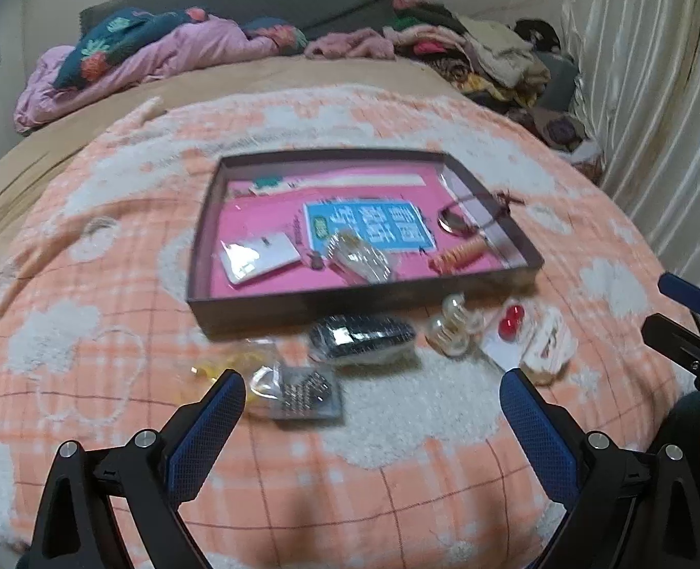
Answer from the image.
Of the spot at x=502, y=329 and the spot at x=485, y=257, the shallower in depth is the spot at x=502, y=329.
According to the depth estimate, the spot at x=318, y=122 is 52.4cm from the camera.
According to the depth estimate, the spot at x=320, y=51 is 112.1cm from the camera.
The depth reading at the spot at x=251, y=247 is 26.7cm.
